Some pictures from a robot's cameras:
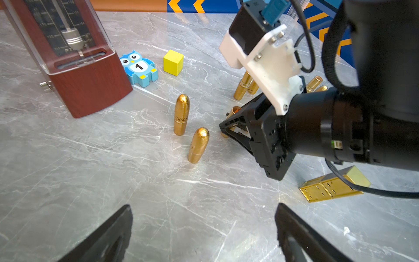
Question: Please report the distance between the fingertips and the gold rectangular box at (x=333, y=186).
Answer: About 18.6 centimetres.

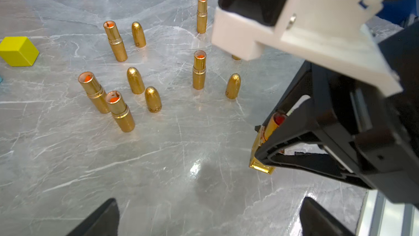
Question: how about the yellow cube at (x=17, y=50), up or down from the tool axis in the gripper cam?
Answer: Up.

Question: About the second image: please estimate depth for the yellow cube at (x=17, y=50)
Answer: About 26.2 centimetres.

